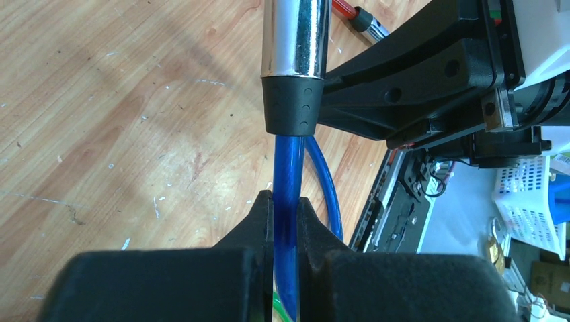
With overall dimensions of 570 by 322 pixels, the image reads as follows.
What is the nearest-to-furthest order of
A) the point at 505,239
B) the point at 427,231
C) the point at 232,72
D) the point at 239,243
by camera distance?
the point at 239,243
the point at 232,72
the point at 427,231
the point at 505,239

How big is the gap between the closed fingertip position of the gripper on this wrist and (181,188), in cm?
10.8

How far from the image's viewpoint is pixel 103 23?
19.0cm

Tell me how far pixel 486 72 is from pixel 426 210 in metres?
0.385

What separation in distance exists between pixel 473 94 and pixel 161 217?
207 millimetres

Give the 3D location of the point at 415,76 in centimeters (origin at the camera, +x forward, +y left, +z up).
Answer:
(14.9, -6.5, 4.5)

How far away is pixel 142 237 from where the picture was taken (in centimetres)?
20.2

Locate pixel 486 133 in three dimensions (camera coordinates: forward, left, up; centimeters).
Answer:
(37.1, -25.4, 4.0)

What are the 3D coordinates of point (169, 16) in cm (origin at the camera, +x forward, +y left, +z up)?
(21.8, 9.1, 11.2)

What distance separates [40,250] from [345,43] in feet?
1.135

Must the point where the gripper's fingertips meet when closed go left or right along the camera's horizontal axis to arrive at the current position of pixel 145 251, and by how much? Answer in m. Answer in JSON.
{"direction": "left", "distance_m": 0.017}

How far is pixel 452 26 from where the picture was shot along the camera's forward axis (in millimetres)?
133

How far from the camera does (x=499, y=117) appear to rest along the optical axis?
0.427ft

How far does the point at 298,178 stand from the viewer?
119mm

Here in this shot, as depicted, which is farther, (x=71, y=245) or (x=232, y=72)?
(x=232, y=72)

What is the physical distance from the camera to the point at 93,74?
186 mm

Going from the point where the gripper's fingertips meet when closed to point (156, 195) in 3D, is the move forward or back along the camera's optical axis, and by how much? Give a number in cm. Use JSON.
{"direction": "forward", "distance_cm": 5.9}

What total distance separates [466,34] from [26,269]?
0.869 ft

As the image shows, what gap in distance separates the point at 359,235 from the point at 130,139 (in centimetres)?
28.2

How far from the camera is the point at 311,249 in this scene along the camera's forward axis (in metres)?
0.078

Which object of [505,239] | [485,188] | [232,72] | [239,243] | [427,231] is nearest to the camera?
[239,243]

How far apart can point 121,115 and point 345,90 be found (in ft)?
0.492

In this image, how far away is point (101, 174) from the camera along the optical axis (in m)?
0.187

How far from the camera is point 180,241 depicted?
0.716 feet

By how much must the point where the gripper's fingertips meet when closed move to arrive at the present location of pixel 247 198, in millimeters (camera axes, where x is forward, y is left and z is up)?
(108, 37, -12)

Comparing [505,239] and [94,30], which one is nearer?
[94,30]

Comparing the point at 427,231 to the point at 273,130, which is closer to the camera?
the point at 273,130
